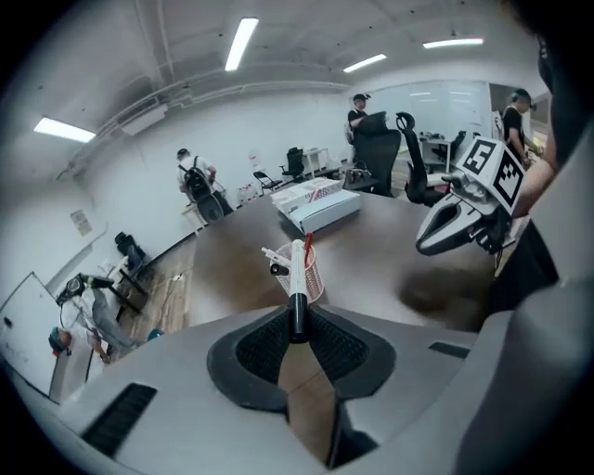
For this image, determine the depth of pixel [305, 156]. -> Roughly 371 centimeters.
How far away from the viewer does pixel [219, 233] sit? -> Roughly 71 centimeters.
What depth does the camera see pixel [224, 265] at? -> 46 centimeters or so.
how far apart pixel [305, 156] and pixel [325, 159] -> Approximately 71 centimeters.
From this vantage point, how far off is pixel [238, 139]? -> Roughly 290 centimeters from the viewpoint.
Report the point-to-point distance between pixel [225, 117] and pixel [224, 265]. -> Somewhere around 391 centimeters.
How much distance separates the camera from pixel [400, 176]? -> I'd estimate 273 centimeters.
